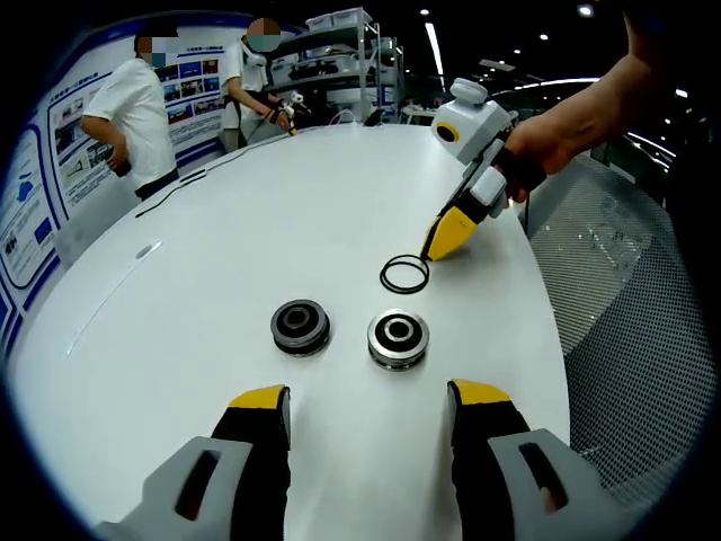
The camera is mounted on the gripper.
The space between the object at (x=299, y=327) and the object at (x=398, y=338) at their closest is 28 millimeters.
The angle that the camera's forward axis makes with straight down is 50°.
